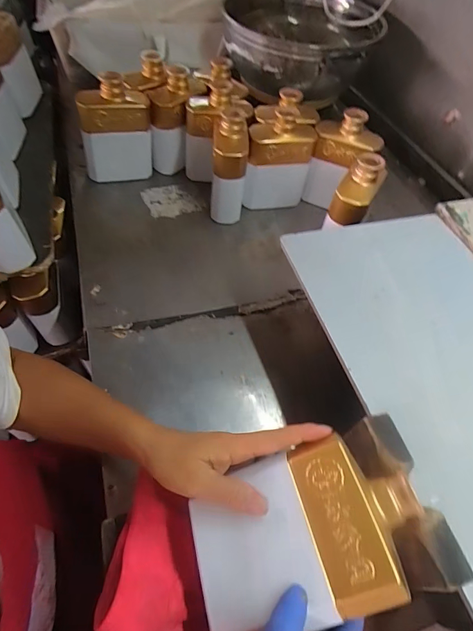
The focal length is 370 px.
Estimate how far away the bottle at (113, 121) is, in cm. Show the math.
Edges: (113, 72), (113, 182)
True size ≈ 20.2 cm
Size in pixels = 182 - 72 = 110 px
Depth = focal length * true size / size in pixels = 370 * 20.2 / 110 = 67.9 cm
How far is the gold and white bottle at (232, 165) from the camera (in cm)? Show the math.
Edges: (233, 106), (227, 224)
True size ≈ 20.3 cm
Size in pixels = sqrt((233 - 227)^2 + (224 - 106)^2) = 118 px
Depth = focal length * true size / size in pixels = 370 * 20.3 / 118 = 63.7 cm
